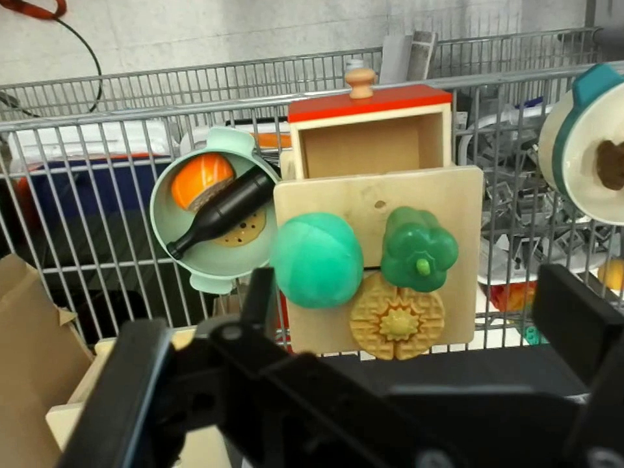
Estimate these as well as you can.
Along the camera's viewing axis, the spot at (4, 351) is 43.1 centimeters out.
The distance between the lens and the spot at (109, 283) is 52.0 centimeters.
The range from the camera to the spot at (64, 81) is 98.2 centimeters.
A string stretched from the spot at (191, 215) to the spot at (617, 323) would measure 36.2 centimeters.
